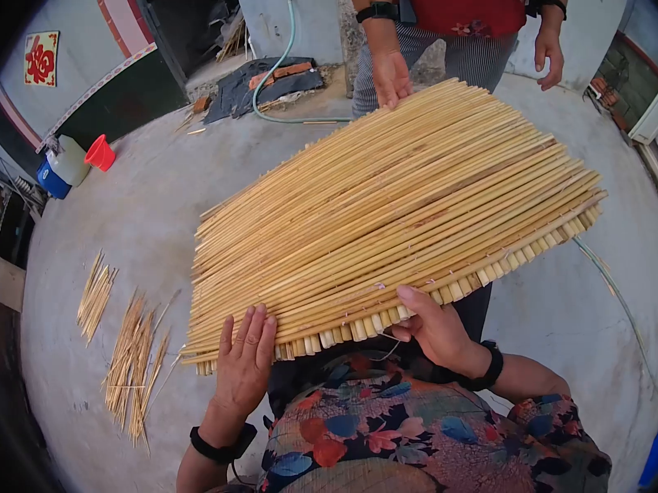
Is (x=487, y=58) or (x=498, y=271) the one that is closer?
(x=498, y=271)

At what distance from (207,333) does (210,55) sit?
2150mm

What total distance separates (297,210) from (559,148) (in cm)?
41.3

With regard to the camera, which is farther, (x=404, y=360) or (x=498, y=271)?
(x=404, y=360)

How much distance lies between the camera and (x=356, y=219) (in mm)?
335

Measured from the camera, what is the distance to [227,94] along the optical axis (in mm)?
1397

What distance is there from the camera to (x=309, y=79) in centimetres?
126.5

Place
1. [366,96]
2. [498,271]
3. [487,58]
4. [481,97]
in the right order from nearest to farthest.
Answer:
[498,271]
[481,97]
[487,58]
[366,96]

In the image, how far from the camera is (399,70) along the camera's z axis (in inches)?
15.20

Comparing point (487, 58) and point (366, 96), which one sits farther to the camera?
point (366, 96)

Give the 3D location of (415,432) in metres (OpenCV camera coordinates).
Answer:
(0.079, 0.181, 0.185)

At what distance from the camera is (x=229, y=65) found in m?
1.434

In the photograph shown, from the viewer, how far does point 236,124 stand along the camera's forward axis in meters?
1.319

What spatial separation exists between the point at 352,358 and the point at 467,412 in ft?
0.722

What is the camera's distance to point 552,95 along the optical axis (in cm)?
104.6

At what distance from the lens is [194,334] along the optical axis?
1.351 ft

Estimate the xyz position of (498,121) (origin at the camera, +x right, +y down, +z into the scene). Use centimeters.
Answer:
(25.0, -18.9, 28.2)

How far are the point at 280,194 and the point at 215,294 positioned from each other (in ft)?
0.722

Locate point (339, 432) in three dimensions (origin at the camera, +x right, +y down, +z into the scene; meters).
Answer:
(0.006, 0.187, 0.205)

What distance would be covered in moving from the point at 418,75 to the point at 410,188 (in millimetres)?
1242

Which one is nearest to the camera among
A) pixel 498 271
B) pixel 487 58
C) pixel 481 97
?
pixel 498 271

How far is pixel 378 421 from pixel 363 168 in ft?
1.134

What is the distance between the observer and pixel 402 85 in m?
0.432
